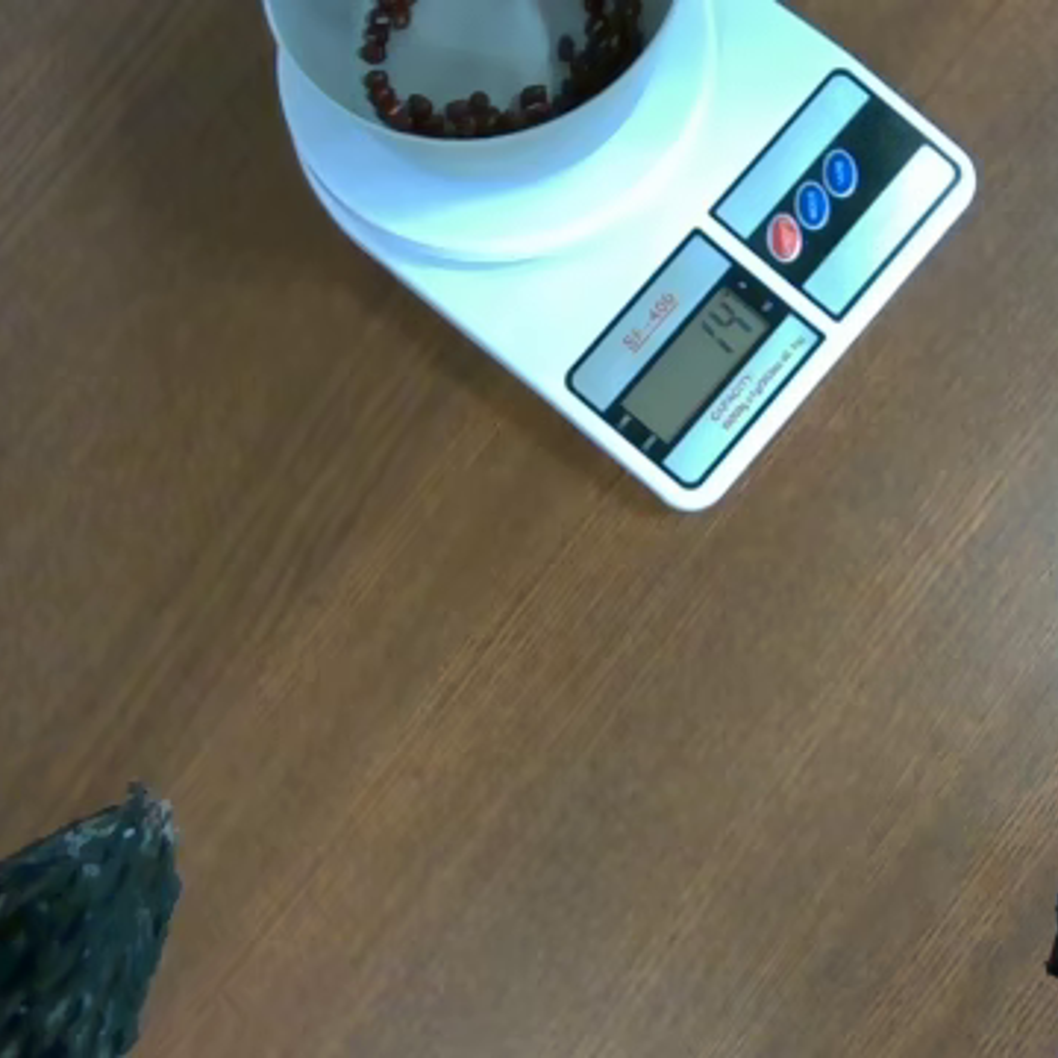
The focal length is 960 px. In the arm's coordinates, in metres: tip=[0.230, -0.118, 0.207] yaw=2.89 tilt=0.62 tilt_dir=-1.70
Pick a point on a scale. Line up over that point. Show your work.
Scale: pixel (662, 265)
Spot straight below the gripper: (688, 745)
Error right in the picture ≈ -0.008 m
Error up in the picture ≈ 0.154 m
Picture right, in the arm's axes = (cos(yaw), sin(yaw)) = (cos(2.89), sin(2.89)) = (-0.969, 0.249)
Picture up, in the arm's axes = (-sin(yaw), cos(yaw)) = (-0.249, -0.969)
Move = error right × picture right + error up × picture up = -0.008 × (-0.969, 0.249) + 0.154 × (-0.249, -0.969) = (-0.031, -0.151) m
New position = tip + move = (0.230, -0.118) + (-0.031, -0.151) = (0.199, -0.269) m
Distance to move = √((-0.031)² + (-0.151)²) = 0.154 m
Lined up to begin with (within 0.02 m)? 0.154 ≥ 0.02, so no
